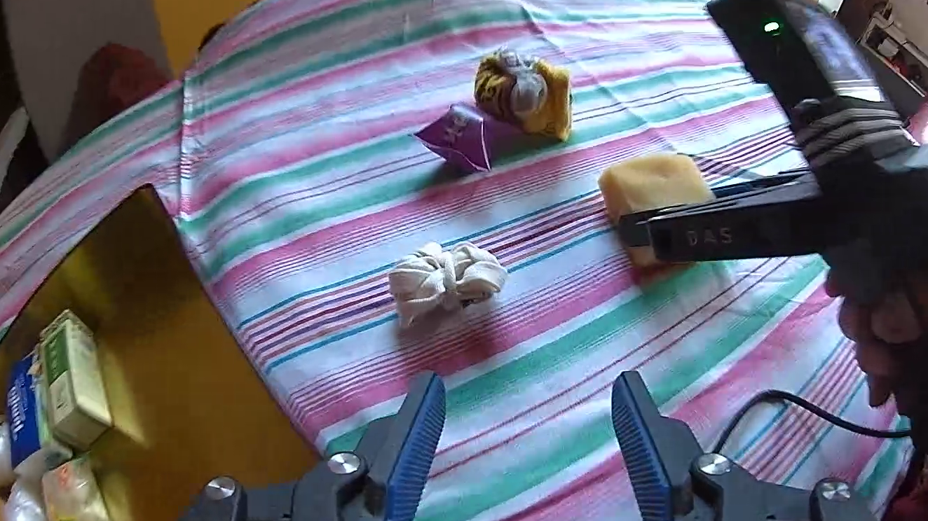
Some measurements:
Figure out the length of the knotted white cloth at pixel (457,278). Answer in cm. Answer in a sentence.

The real-world length of the knotted white cloth at pixel (457,278) comes to approximately 5.2 centimetres.

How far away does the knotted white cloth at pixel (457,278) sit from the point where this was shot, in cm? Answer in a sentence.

The knotted white cloth at pixel (457,278) is at a depth of 20.0 centimetres.

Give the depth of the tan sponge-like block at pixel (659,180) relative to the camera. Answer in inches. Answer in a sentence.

Relative to the camera, the tan sponge-like block at pixel (659,180) sits at a depth of 9.5 inches.

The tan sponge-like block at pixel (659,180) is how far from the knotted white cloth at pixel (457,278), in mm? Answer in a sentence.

In the real scene, the knotted white cloth at pixel (457,278) and the tan sponge-like block at pixel (659,180) are separated by 130 millimetres, point to point.

